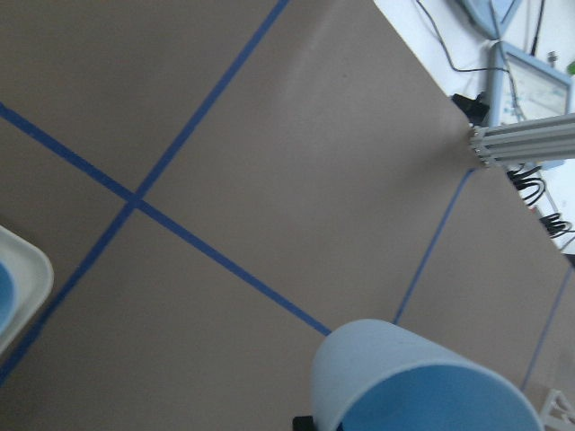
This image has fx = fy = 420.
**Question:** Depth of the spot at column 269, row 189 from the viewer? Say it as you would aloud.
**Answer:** forty-nine centimetres

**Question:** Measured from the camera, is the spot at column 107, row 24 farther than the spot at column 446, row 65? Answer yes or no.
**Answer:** no

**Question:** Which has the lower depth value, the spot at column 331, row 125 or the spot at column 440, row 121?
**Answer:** the spot at column 331, row 125

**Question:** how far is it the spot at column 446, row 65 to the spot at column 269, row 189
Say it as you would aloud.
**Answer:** fifty-two centimetres

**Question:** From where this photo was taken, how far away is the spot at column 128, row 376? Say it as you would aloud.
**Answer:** forty-one centimetres

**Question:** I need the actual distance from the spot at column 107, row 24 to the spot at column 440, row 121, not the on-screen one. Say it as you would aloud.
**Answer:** forty-eight centimetres

